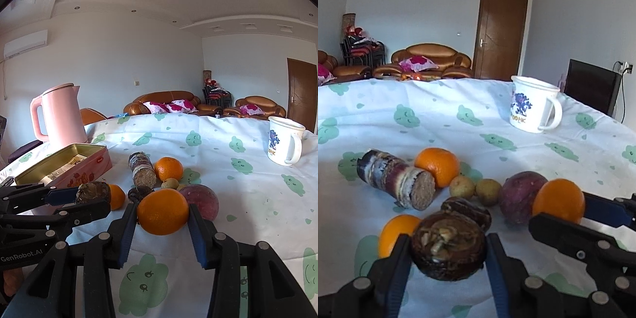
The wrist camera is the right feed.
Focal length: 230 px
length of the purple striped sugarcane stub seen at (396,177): 86 mm.
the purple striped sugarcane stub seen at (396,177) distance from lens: 200 mm.
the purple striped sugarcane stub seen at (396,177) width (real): 35 mm.
